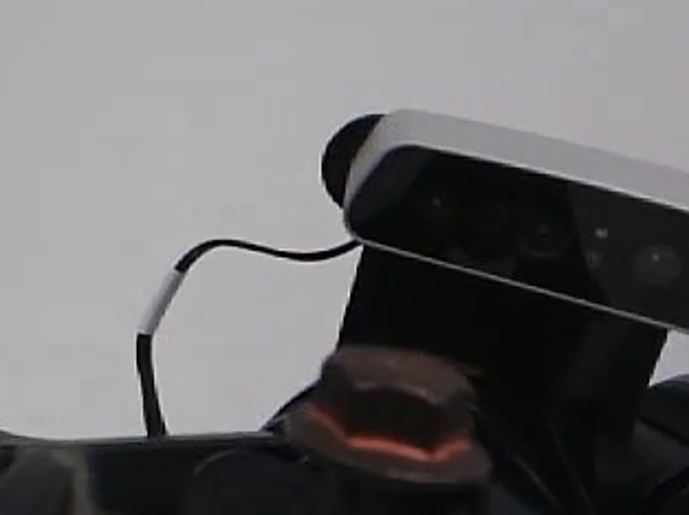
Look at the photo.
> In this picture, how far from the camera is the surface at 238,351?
About 69.8 cm.
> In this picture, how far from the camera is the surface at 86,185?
About 66.9 cm.
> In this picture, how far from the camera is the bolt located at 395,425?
About 10.0 cm.
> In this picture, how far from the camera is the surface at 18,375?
About 69.7 cm.
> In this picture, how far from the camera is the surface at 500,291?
About 21.9 cm.
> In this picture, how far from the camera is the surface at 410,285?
About 22.3 cm.
